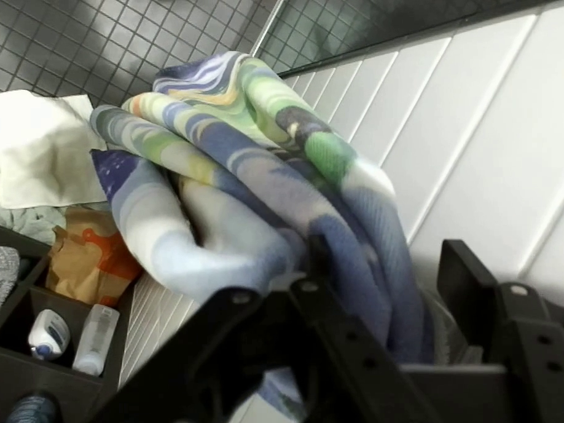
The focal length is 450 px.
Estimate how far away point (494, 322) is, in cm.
12.7
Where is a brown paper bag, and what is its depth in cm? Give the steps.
Position in the image: (91, 255)
Endpoints: (85, 302), (107, 211)
Span in pixels = √((107 - 85)² + (302 - 211)²) = 94 px
True span ≈ 22.2 cm
Distance = focal length · true span / span in pixels = 450 · 22.2 / 94 = 106.3 cm
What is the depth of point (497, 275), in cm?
18.8
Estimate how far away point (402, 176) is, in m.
0.29
